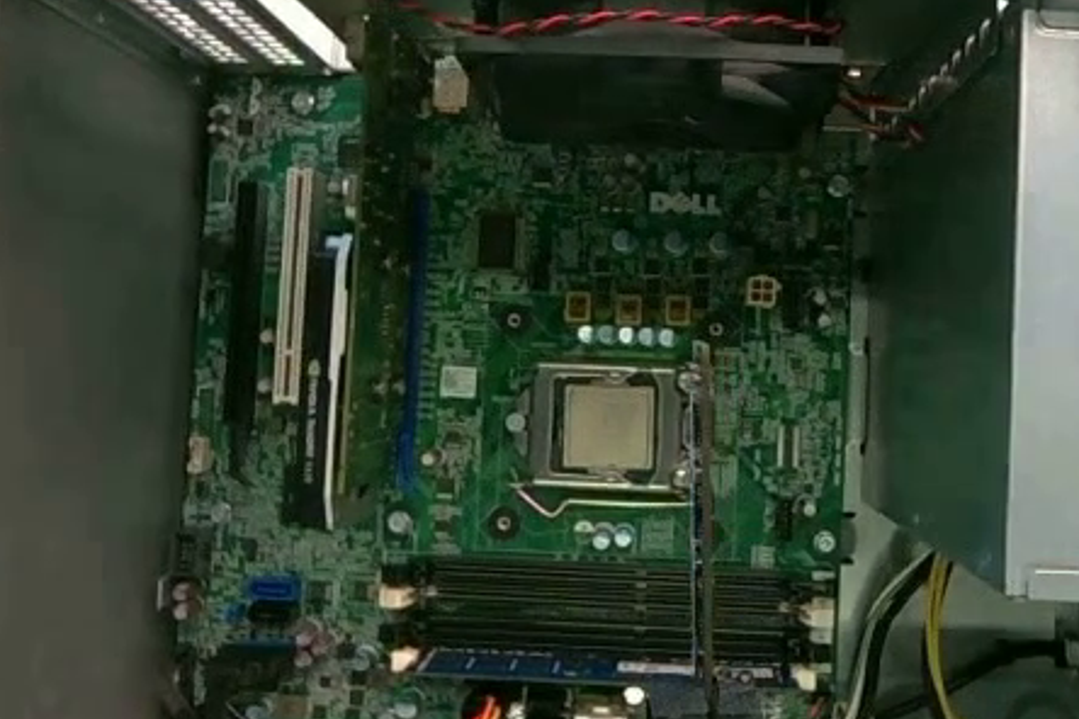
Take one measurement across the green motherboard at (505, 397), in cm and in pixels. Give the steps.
True span ≈ 24.6 cm
Opposite edges: (194, 372), (853, 425)
Span in pixels = √((853 − 194)² + (425 − 372)²) = 661 px
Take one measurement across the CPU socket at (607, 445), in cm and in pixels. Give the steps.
True span ≈ 4.5 cm
Opposite edges: (607, 365), (607, 489)
Span in pixels = 489 − 365 = 124 px
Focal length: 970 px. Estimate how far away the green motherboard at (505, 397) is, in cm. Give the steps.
Distance = focal length × true span ÷ span in pixels = 970 × 24.6 ÷ 661 = 36.1 cm
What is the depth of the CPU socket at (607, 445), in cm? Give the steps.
Distance = focal length × true span ÷ span in pixels = 970 × 4.5 ÷ 124 = 35.2 cm
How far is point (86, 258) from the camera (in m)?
0.295
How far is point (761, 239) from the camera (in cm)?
36.0
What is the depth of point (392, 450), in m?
0.333
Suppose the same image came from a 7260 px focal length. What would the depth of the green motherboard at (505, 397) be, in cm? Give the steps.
Distance = focal length × true span ÷ span in pixels = 7260 × 24.6 ÷ 661 = 270.2 cm
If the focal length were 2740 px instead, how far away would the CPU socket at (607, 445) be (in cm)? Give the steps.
Distance = focal length × true span ÷ span in pixels = 2740 × 4.5 ÷ 124 = 99.4 cm
